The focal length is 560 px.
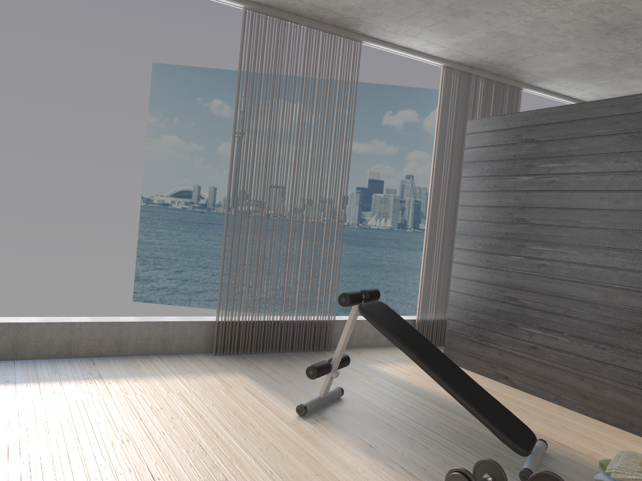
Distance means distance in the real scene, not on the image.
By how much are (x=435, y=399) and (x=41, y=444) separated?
2.41 meters

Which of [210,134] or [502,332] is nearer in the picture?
[502,332]

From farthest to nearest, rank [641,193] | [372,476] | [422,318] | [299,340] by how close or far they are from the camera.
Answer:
[422,318] → [299,340] → [641,193] → [372,476]

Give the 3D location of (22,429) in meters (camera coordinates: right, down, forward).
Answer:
(-1.43, 0.91, 2.68)

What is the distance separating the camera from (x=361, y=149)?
3396 centimetres

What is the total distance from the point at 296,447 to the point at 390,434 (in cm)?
58

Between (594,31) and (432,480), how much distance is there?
3.52 m

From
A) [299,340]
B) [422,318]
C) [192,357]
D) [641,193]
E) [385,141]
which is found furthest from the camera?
[385,141]

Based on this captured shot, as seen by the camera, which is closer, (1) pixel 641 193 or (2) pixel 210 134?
(1) pixel 641 193

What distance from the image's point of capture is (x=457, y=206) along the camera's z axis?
5.56 m

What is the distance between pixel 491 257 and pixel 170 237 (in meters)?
31.5

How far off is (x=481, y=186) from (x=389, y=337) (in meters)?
2.17

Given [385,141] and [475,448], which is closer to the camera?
[475,448]

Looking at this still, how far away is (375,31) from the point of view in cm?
466

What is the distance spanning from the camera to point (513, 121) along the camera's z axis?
14.6ft

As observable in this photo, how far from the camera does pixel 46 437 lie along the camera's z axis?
2.62m

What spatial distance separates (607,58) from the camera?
4789mm

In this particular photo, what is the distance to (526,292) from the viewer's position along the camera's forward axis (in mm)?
4222

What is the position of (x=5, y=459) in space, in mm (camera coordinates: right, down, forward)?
(-1343, 932, 2365)

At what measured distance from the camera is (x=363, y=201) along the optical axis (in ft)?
112

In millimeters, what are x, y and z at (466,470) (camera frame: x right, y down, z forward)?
(597, 948, 2287)

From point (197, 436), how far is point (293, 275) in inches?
80.5

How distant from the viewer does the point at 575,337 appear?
3.85 meters
